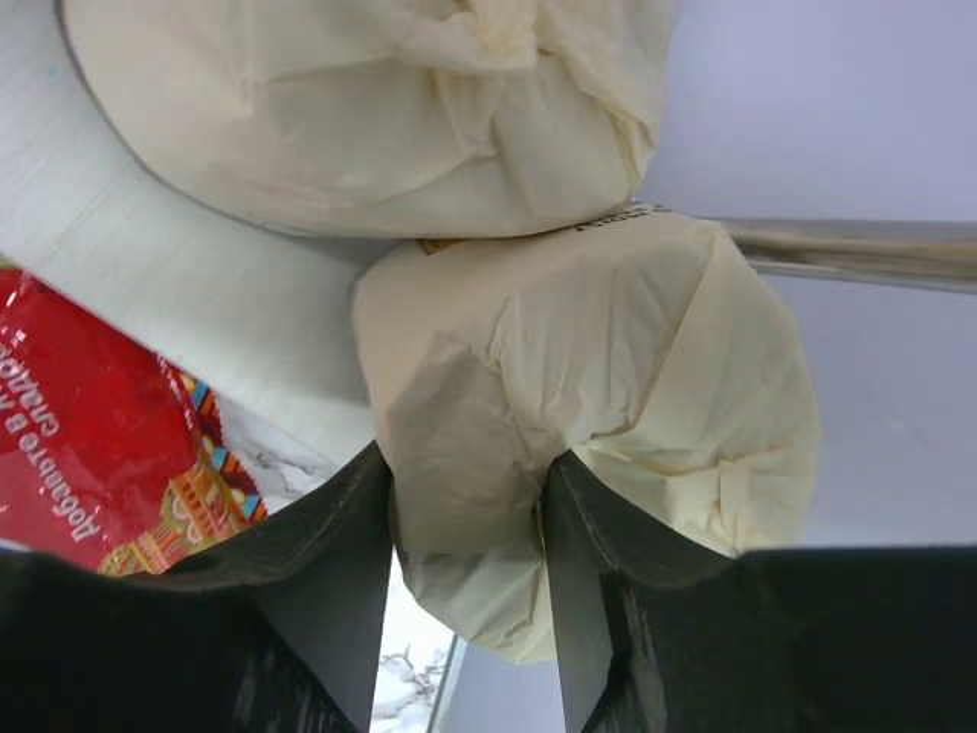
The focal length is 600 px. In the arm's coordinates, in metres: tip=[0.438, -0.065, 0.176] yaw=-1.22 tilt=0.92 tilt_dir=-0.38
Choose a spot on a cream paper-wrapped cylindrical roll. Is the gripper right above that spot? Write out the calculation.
Cream paper-wrapped cylindrical roll: at (622, 339)
Going straight down, the gripper lands at: (305, 380)
Gap right in the picture ≈ 0.012 m
Gap up in the picture ≈ 0.031 m
Picture right, in the arm's axes = (cos(yaw), sin(yaw)) = (cos(-1.22), sin(-1.22)) = (0.344, -0.939)
Picture up, in the arm's axes = (-sin(yaw), cos(yaw)) = (0.939, 0.344)
Move = gap right × picture right + gap up × picture up = 0.012 × (0.344, -0.939) + 0.031 × (0.939, 0.344) = (0.033, -0.001) m
New position = tip + move = (0.438, -0.065) + (0.033, -0.001) = (0.471, -0.066) m
Distance to move = √(0.033² + (-0.001)²) = 0.033 m
Lined up (within 0.02 m)? 0.033 ≥ 0.02, so no
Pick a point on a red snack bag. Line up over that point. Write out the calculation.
Red snack bag: at (110, 481)
Going straight down, the gripper lands at: (305, 380)
Gap right in the picture ≈ -0.063 m
Gap up in the picture ≈ -0.027 m
Picture right, in the arm's axes = (cos(yaw), sin(yaw)) = (cos(-1.22), sin(-1.22)) = (0.344, -0.939)
Picture up, in the arm's axes = (-sin(yaw), cos(yaw)) = (0.939, 0.344)
Move = gap right × picture right + gap up × picture up = -0.063 × (0.344, -0.939) + (-0.027) × (0.939, 0.344) = (-0.047, 0.050) m
New position = tip + move = (0.438, -0.065) + (-0.047, 0.050) = (0.391, -0.015) m
Distance to move = √((-0.047)² + 0.050²) = 0.069 m
Lined up already (within 0.02 m)? 0.069 ≥ 0.02, so no
